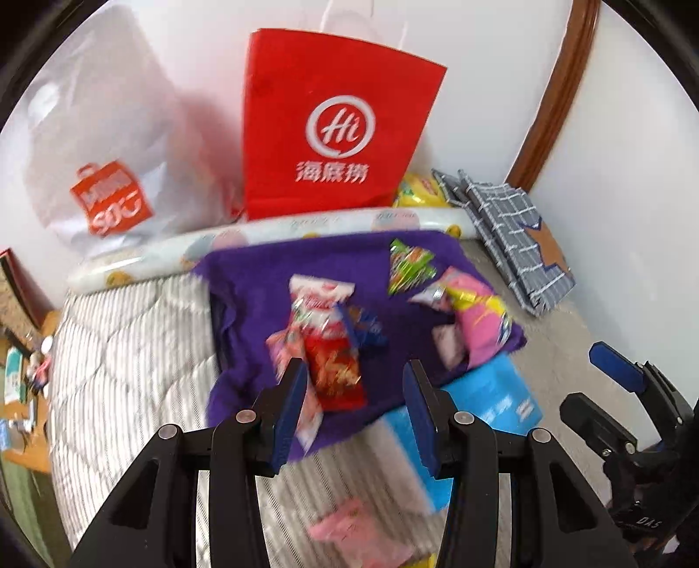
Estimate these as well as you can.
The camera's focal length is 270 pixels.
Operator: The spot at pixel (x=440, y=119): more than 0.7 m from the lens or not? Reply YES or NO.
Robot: NO
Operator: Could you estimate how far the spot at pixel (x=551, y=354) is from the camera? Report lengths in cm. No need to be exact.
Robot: 34 cm
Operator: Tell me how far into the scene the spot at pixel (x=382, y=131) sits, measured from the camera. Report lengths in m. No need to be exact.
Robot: 0.30 m
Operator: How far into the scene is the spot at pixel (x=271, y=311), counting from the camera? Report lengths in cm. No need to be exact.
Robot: 27 cm
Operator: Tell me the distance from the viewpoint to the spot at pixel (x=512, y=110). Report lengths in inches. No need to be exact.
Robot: 17 in
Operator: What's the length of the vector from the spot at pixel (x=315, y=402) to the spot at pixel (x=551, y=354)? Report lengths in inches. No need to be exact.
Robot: 15 in
